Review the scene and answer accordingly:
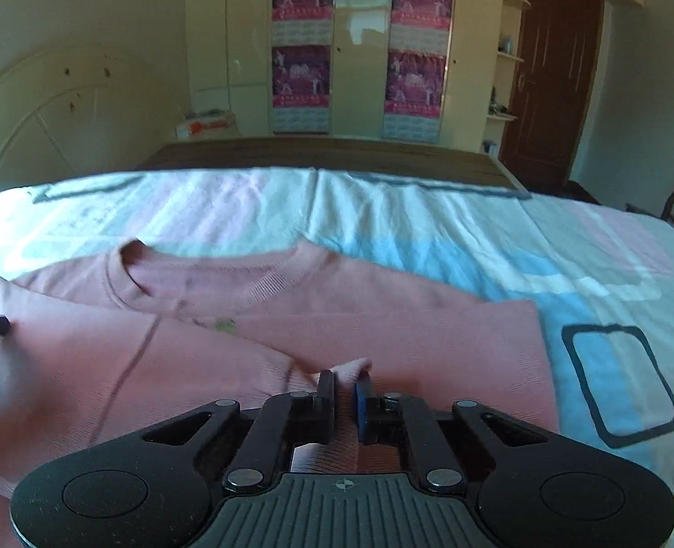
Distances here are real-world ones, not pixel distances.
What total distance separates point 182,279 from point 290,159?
1363mm

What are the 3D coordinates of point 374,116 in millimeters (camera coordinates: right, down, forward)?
(247, -1082, 2141)

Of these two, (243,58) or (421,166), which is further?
(243,58)

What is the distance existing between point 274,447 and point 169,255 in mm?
261

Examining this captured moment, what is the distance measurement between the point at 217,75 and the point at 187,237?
2.264 m

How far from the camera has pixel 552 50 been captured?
1988mm

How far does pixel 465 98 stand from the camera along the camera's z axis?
6.596 ft

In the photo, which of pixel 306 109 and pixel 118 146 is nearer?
pixel 118 146

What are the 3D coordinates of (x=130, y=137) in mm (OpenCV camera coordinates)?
(-1076, -731, 1423)

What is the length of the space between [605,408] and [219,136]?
232.4 cm

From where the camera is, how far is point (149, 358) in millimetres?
179

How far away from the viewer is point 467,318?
0.219 metres

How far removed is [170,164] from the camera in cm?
153.6

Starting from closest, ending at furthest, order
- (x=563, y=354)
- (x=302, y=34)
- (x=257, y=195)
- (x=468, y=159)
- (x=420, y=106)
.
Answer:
(x=563, y=354)
(x=257, y=195)
(x=468, y=159)
(x=302, y=34)
(x=420, y=106)

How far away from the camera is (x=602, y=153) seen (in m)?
2.247

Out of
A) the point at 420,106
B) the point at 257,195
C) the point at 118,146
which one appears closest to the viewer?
the point at 257,195

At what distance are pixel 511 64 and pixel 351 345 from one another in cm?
294.8

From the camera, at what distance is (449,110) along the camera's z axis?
2.075 meters

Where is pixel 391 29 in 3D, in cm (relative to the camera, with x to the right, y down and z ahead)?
(33.9, -159.7, 175.5)

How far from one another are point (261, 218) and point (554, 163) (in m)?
3.323

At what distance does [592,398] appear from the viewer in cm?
16.7

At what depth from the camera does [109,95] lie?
1.166 meters

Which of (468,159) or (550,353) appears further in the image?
(468,159)
